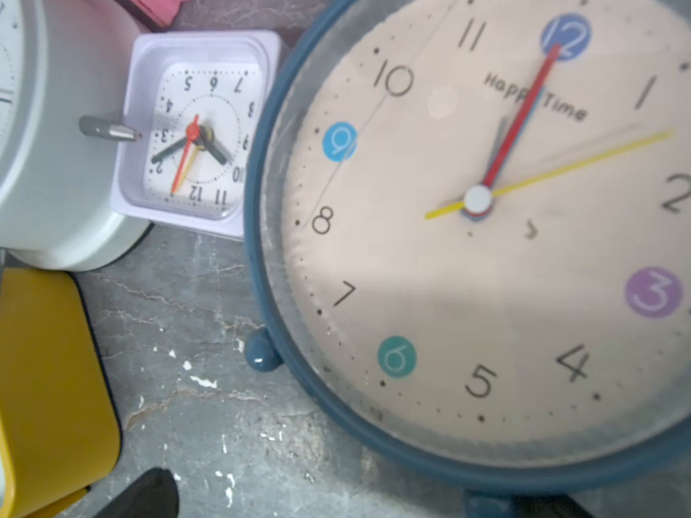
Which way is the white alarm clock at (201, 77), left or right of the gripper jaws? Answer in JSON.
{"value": "left"}
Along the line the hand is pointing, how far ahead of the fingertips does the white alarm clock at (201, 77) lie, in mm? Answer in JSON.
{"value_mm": 78}
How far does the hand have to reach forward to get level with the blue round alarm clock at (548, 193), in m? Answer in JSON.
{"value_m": 0.023}
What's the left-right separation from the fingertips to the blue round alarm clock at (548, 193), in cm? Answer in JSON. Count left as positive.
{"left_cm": -5.0}
